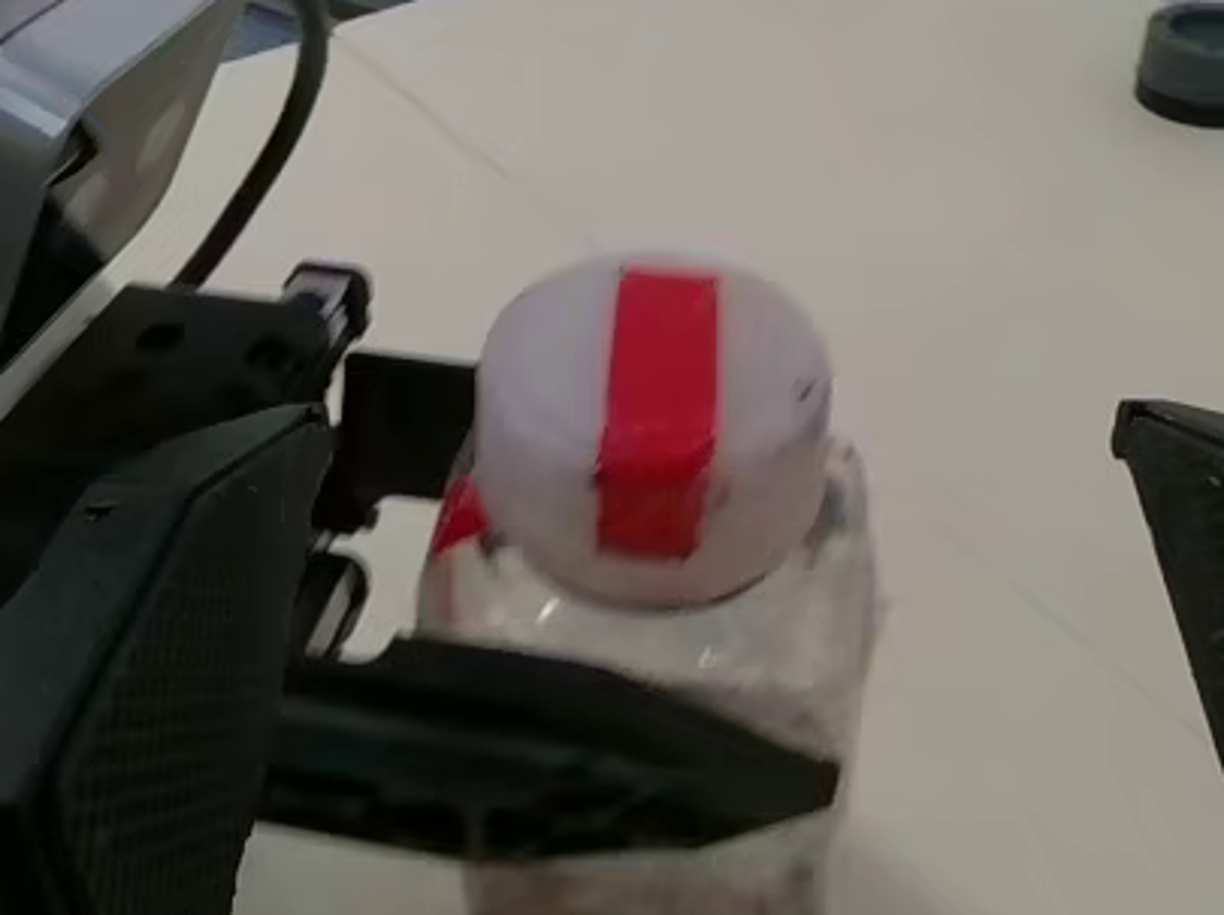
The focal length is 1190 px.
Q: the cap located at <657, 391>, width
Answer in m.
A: 0.034 meters
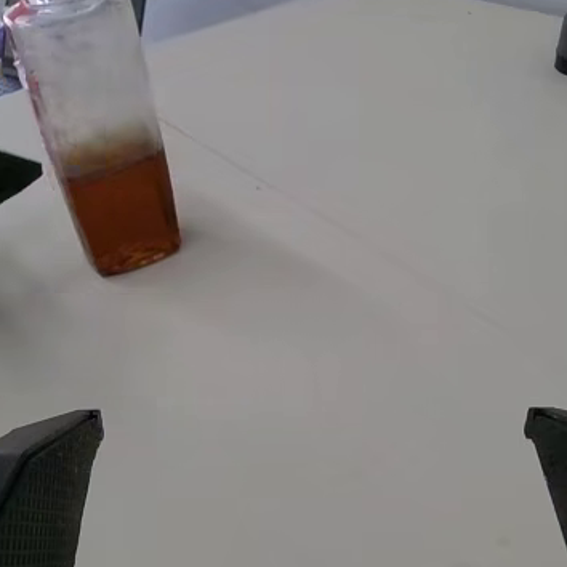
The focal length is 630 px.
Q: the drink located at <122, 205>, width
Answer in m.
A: 0.053 meters
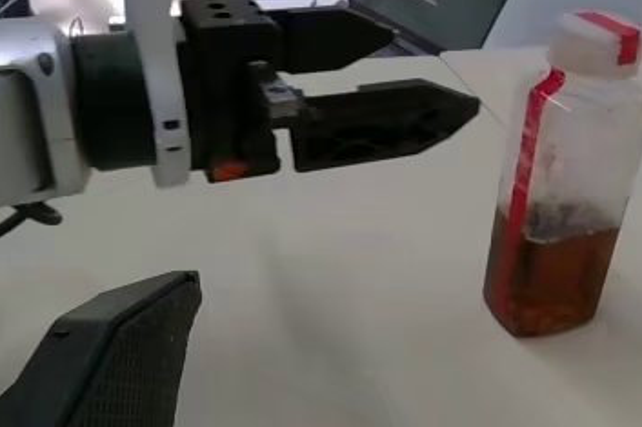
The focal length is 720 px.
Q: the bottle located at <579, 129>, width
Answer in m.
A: 0.059 meters
